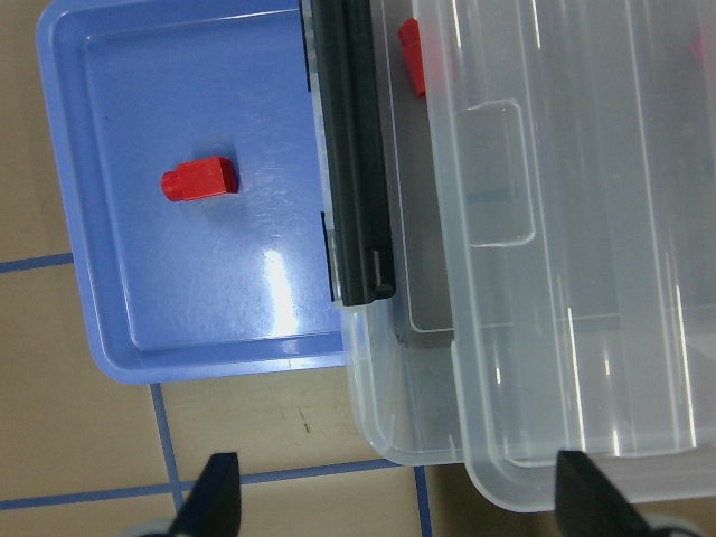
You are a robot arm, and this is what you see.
### Break down the path from the hand to the red block located at (205, 178) into its three gripper-frame parts.
[a] 14.3 cm left; 10.5 cm down; 28.6 cm forward [b] 14.3 cm right; 10.5 cm up; 28.6 cm forward [c] 14.3 cm left; 10.5 cm up; 28.6 cm forward [d] 14.3 cm right; 10.5 cm down; 28.6 cm forward
c

